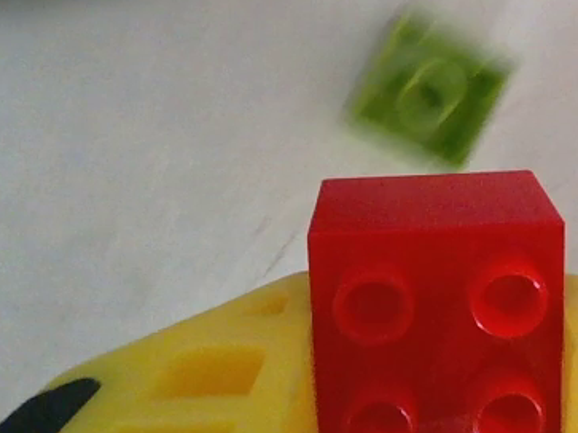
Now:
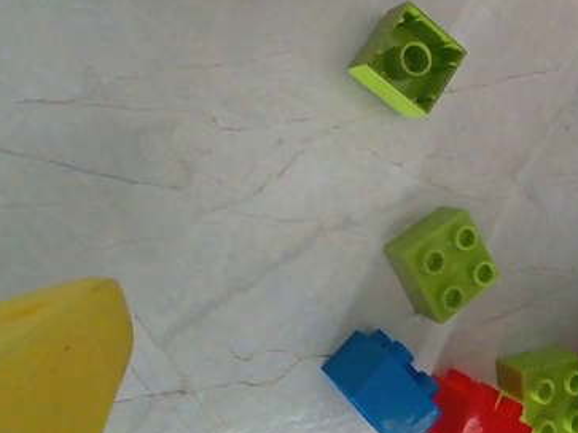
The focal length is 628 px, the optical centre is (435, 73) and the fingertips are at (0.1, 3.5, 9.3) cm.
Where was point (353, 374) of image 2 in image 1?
out of view
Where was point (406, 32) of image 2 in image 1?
[420, 48]
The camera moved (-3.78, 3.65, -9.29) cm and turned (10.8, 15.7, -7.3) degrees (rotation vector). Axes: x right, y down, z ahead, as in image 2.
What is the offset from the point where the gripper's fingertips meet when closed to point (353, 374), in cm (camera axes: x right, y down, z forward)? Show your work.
Match in image 1: out of view, so can't triangulate
Estimated depth: about 21.4 cm
Right of the camera = (x - centre x) * depth / focal length = (353 - 435) * 21.4 / 628 = -2.8 cm
Down from the camera = (y - centre y) * depth / focal length = (374 - 73) * 21.4 / 628 = 10.3 cm
From the fingertips = (right, down, depth) - fingertips = (-2.8, 10.3, 21.4) - (0.1, 3.5, 9.3) = (-2.9, 6.8, 12.1) cm
Would the fingertips close on that exact spot? no
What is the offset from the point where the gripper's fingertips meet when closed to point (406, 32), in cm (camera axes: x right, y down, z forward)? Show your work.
Match in image 1: (420, 48)
Lens distortion: small
With the camera's turn undone = (420, 48) rotated by (-10.8, -15.7, 7.3) degrees = (237, 156)
Shift in x = 237 - 406 = -169 px
Pixels from centre = 237 - 435 = -198 px
Depth = (focal length * move right - pixels from centre * move ahead) / shift = (628 * (-3.78) - (-198) * (-9.29)) / (-169) = (-2373.84 - 1839.42) / (-169) = -4213.26 / (-169) = 24.9 cm
Right of the camera = (x - centre x) * depth / focal length = (406 - 435) * 24.9 / 628 = -1.1 cm
Down from the camera = (y - centre y) * depth / focal length = (32 - 73) * 24.9 / 628 = -1.6 cm
From the fingertips = (right, down, depth) - fingertips = (-1.1, -1.6, 24.9) - (0.1, 3.5, 9.3) = (-1.2, -5.1, 15.6) cm
Would the fingertips close on that exact spot? no
